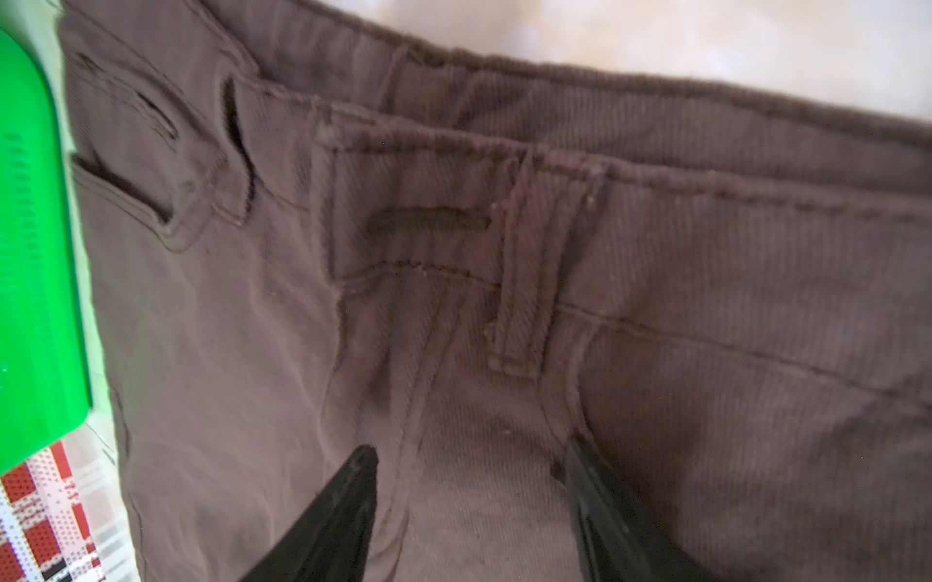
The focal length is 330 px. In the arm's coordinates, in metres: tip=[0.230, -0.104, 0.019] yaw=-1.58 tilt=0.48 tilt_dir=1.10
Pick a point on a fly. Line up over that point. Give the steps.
Fly: at (428, 377)
Where the gripper would land: (478, 456)
Offset right in the picture ≈ -0.018 m
Offset up in the picture ≈ 0.021 m
Picture right, in the arm's axes = (cos(yaw), sin(yaw)) = (cos(-1.58), sin(-1.58)) = (-0.009, -1.000)
Picture up, in the arm's axes = (-sin(yaw), cos(yaw)) = (1.000, -0.009)
Move = offset right × picture right + offset up × picture up = -0.018 × (-0.009, -1.000) + 0.021 × (1.000, -0.009) = (0.021, 0.018) m
New position = tip + move = (0.230, -0.104) + (0.021, 0.018) = (0.251, -0.086) m
Length of the move = √(0.021² + 0.018²) = 0.028 m
Lined up to begin with (within 0.02 m)? 0.028 ≥ 0.02, so no
